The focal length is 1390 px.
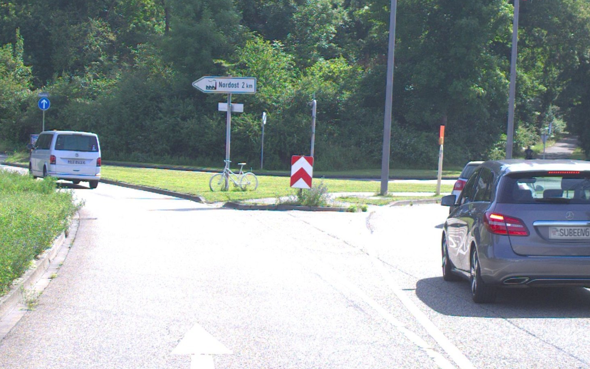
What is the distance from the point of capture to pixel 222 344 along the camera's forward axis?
11383mm

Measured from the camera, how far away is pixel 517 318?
13767mm

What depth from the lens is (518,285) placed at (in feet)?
44.9

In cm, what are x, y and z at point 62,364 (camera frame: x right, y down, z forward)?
(-170, 131, 1013)

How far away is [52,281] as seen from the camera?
53.5 ft

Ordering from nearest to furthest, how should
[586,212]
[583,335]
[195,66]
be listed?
[583,335], [586,212], [195,66]

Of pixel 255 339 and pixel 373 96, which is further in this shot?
pixel 373 96

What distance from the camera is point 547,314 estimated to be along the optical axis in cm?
1417

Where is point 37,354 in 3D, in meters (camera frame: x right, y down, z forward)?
(-1.96, 1.29, 10.56)

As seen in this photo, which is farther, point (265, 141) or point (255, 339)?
point (265, 141)

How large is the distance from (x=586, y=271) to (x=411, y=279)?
4.58 meters

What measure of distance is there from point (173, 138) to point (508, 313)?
203ft

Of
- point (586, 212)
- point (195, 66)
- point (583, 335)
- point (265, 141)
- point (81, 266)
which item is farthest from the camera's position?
point (195, 66)

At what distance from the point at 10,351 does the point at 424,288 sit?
23.2ft

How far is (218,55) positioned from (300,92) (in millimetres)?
4979

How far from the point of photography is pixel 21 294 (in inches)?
540

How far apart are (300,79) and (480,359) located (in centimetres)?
6705

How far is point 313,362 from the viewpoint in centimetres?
1048

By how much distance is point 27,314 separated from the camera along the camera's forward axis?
43.2 feet

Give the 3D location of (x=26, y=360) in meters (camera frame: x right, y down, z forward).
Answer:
(-2.00, 1.30, 10.33)

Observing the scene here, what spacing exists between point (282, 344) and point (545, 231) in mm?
3362

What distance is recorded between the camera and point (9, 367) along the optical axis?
9.91 m

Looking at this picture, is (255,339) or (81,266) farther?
(81,266)
